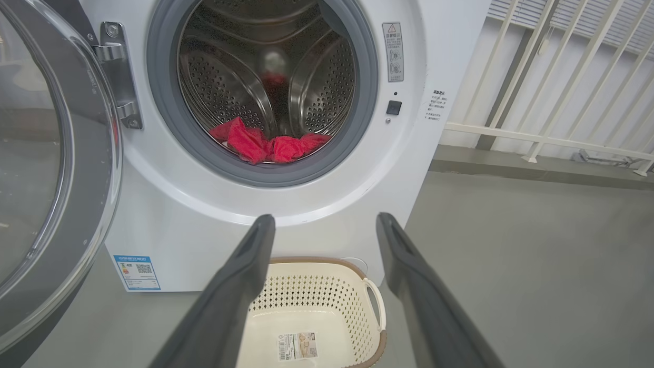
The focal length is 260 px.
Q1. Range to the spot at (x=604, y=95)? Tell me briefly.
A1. About 1406 millimeters.

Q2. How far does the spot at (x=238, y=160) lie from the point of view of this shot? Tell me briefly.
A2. About 452 millimeters.

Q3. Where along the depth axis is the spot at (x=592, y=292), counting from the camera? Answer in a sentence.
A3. That's 732 millimeters.

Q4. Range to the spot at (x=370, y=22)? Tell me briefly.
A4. Roughly 343 millimeters from the viewpoint.

